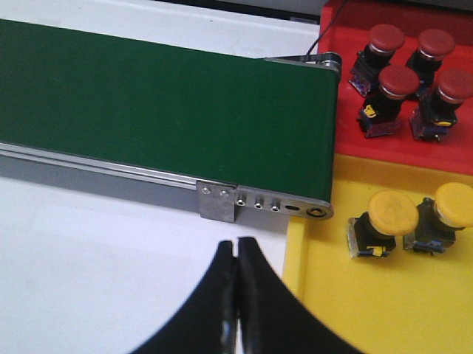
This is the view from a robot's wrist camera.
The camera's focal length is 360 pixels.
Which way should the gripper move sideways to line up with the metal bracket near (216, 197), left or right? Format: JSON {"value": "left"}
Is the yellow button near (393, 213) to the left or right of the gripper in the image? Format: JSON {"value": "right"}
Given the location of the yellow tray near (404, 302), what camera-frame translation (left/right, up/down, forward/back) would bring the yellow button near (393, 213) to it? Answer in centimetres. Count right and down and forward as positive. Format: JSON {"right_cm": 3, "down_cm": 8, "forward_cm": 4}
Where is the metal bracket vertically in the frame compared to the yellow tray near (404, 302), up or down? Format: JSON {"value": "up"}
